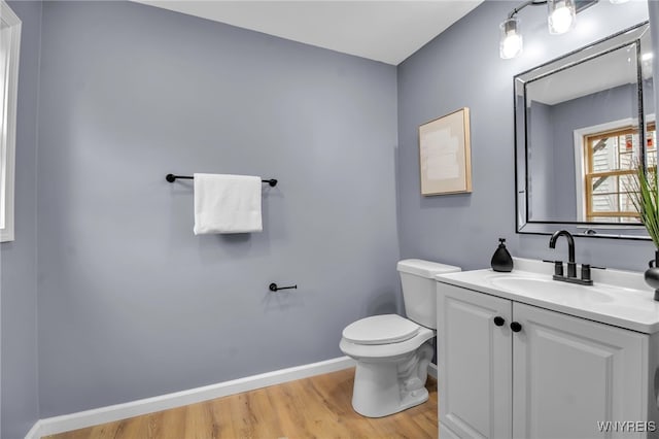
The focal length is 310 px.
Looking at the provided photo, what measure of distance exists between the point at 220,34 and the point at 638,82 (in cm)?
210

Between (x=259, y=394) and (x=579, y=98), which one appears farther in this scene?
(x=259, y=394)

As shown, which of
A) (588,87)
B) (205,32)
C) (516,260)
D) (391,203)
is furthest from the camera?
(391,203)

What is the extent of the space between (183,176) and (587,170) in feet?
6.64

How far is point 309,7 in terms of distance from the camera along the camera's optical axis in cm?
179

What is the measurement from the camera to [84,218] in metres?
1.64

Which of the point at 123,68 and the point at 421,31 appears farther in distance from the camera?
the point at 421,31

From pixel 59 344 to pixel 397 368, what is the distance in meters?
1.82

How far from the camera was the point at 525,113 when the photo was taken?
1576 mm

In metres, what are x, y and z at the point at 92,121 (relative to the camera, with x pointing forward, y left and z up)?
(1.66, 1.26, 0.52)

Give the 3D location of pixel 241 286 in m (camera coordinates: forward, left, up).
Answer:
(1.97, 0.56, -0.43)

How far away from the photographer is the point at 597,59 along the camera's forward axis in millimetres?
1299

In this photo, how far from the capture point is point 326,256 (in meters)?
2.22

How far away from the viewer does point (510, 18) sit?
1.47 meters

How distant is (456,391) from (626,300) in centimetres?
74

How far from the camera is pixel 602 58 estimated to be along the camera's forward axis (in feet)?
4.21

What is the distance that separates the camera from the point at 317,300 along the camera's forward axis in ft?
7.18

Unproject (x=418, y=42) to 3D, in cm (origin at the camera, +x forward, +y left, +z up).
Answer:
(216, -62, 122)

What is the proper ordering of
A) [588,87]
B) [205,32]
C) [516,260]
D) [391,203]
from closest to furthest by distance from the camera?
[588,87], [516,260], [205,32], [391,203]

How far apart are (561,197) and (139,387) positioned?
2.40m

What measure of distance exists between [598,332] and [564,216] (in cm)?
68

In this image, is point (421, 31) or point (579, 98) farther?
point (421, 31)

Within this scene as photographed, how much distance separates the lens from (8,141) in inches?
53.0
